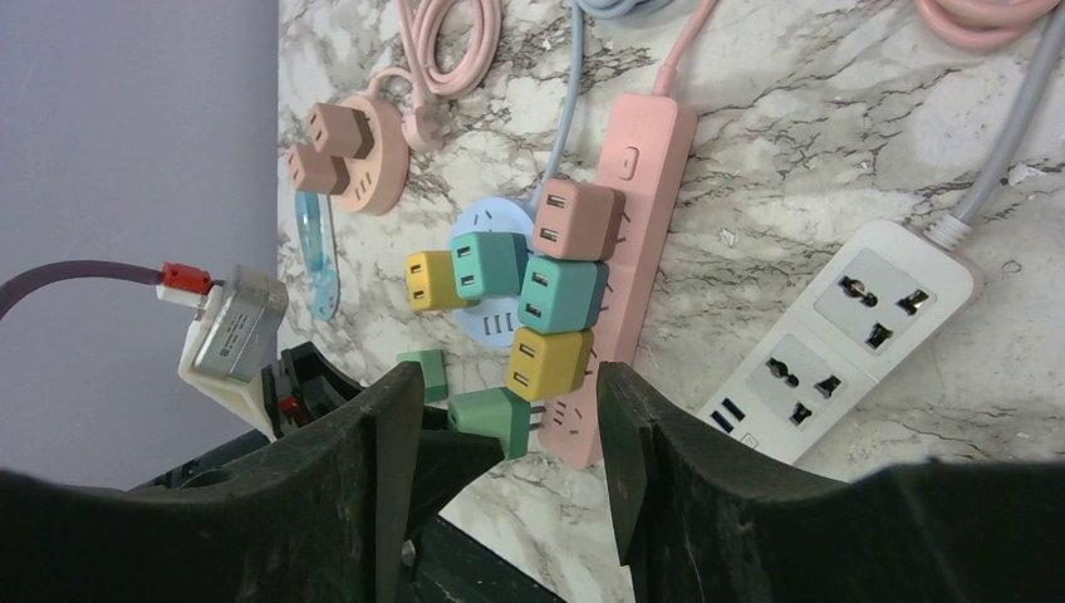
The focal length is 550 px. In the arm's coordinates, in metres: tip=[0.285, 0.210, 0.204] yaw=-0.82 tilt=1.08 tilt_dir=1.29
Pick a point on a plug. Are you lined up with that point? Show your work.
Plug: at (490, 413)
Spot straight below the gripper: (773, 332)
Error right in the image ≈ -0.131 m
Error up in the image ≈ -0.048 m
Image right, in the arm's axes = (cos(yaw), sin(yaw)) = (cos(-0.82), sin(-0.82)) = (0.682, -0.731)
Image up, in the arm's axes = (-sin(yaw), cos(yaw)) = (0.731, 0.682)
Move = error right · image right + error up · image up = -0.131 · (0.682, -0.731) + (-0.048) · (0.731, 0.682) = (-0.124, 0.063) m
New position = tip + move = (0.285, 0.210) + (-0.124, 0.063) = (0.161, 0.273) m
Distance to move = √((-0.124)² + 0.063²) = 0.139 m
Lined up (within 0.02 m)? 0.139 ≥ 0.02, so no
